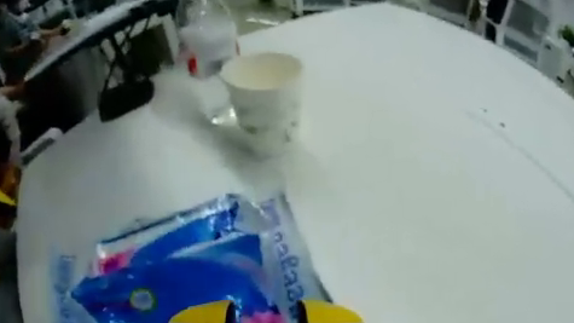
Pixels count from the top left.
The cup is approximately 5.3 centimetres in width.
Relative to the camera, the cup sits at a depth of 18.7 centimetres.
